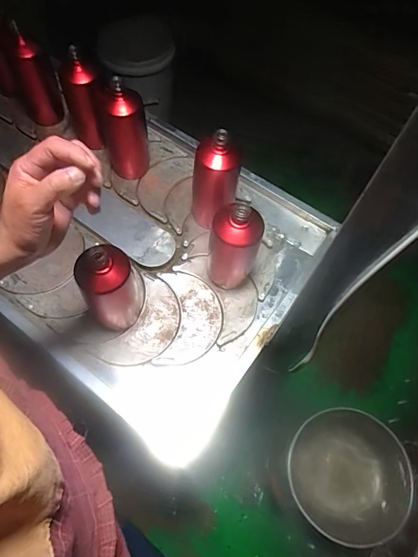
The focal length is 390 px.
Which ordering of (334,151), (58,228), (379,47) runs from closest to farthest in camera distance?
(58,228) < (379,47) < (334,151)

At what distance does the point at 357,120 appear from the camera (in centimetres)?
175.9

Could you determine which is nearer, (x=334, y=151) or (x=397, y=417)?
(x=397, y=417)

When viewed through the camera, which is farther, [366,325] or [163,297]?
[366,325]

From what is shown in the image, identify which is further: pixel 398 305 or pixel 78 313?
pixel 398 305

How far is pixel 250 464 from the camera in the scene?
121.0 cm

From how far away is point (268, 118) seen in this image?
1.945m

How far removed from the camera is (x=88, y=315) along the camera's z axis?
69.8 centimetres

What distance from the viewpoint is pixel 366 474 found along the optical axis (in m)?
1.092

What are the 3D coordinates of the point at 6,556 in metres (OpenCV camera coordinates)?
(-0.113, 0.155, 0.221)

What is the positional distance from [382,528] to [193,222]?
93.3cm

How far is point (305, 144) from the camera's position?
6.546 feet

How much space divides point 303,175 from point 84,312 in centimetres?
173.9

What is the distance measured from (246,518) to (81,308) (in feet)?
2.765

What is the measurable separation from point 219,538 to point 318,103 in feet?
5.679

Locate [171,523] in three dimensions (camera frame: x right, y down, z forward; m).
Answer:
(-0.107, 0.703, 1.131)

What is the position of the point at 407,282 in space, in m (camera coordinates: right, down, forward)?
(0.736, 0.016, 1.466)

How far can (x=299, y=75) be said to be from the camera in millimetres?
1653

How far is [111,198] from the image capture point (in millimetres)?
808

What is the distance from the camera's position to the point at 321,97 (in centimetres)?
175.1

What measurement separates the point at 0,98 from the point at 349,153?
1.547 metres

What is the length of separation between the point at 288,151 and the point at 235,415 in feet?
4.636

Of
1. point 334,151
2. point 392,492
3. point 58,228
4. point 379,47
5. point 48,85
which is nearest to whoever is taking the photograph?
point 58,228
